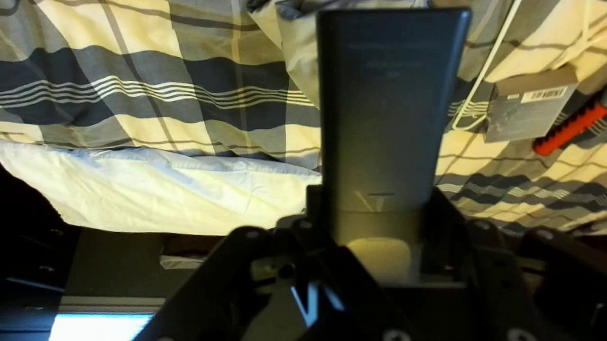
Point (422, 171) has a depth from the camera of 13.4 centimetres.
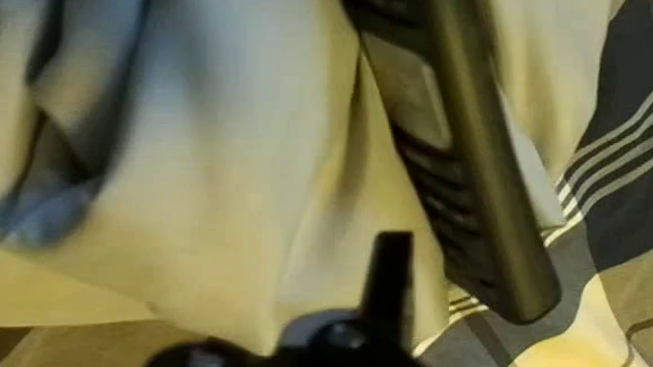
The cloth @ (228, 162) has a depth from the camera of 22.3 centimetres.
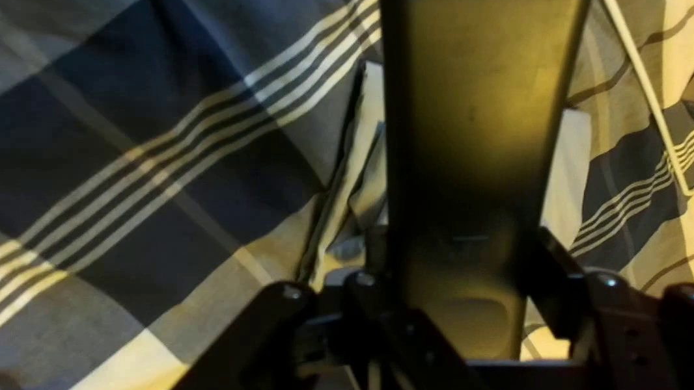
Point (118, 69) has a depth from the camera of 25.0 centimetres.
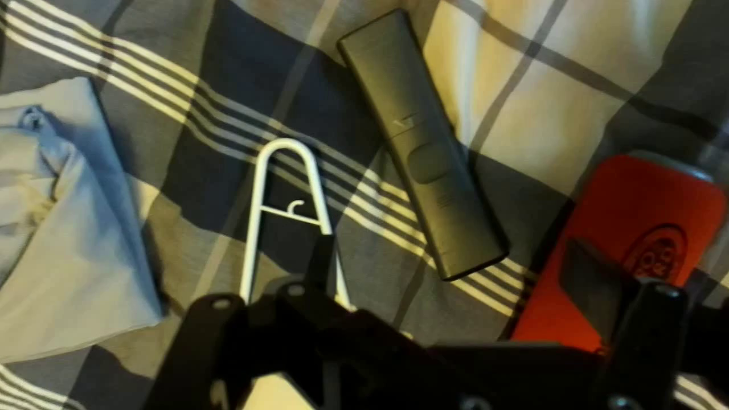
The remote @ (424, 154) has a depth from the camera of 29.8 centimetres.
